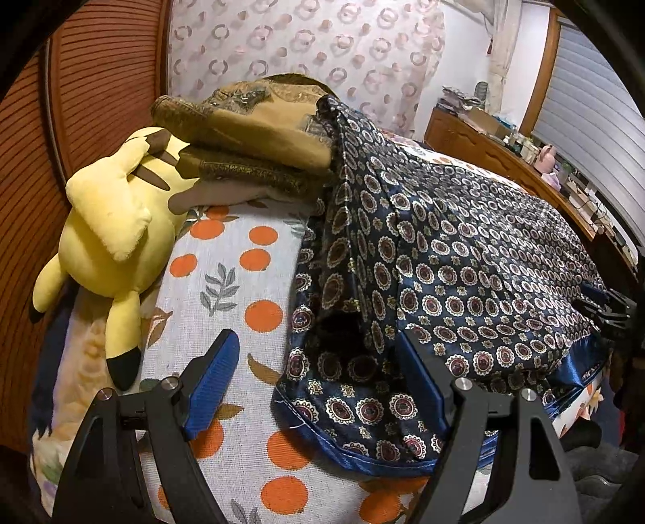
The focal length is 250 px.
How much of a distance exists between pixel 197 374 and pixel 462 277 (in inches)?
7.33

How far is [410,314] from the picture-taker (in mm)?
147

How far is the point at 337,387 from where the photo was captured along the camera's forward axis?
0.358 ft

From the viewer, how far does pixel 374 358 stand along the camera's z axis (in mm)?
120

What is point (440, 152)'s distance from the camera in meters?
1.870

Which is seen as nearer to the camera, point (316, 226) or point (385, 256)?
point (385, 256)

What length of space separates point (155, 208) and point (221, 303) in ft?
1.160

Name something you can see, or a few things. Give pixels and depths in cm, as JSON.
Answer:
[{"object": "bedsheet", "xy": [242, 282], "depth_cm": 14.7}, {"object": "navy satin cloth", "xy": [464, 250], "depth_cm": 18.5}, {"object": "yellow plush toy", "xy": [109, 226], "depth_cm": 25.3}, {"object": "folded tan blanket", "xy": [250, 137], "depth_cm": 16.3}]

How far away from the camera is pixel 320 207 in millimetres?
179

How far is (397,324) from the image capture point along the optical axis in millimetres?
139

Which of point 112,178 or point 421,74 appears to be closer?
point 112,178

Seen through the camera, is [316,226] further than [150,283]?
No

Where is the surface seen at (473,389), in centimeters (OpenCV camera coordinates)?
(5.3, 4.0, 6.5)

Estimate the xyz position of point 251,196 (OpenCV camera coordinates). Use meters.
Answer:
(-0.053, -0.060, 0.192)

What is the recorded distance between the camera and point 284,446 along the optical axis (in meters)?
0.091

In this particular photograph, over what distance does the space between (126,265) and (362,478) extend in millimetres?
408

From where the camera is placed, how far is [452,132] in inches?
65.77

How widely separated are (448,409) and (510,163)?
1.830m
